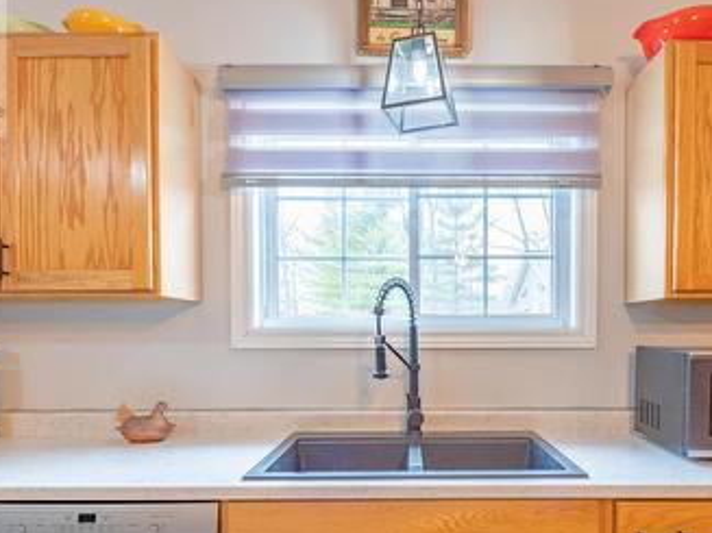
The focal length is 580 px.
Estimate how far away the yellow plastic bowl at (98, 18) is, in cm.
163.9
